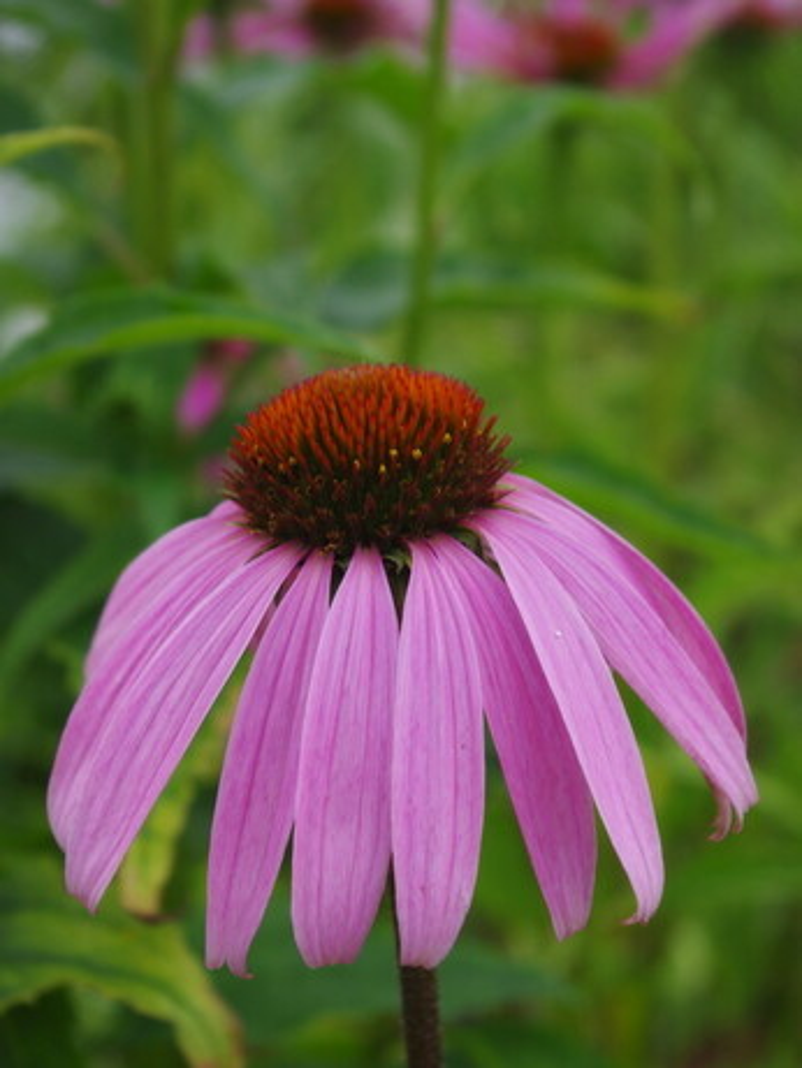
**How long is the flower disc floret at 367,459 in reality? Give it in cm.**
3.3 centimeters

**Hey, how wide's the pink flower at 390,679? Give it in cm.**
6.9 centimeters

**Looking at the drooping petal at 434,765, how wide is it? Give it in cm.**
0.9 centimeters

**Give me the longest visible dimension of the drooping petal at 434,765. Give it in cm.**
4.2 centimeters

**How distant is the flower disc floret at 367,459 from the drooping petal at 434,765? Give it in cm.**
4.8 centimeters

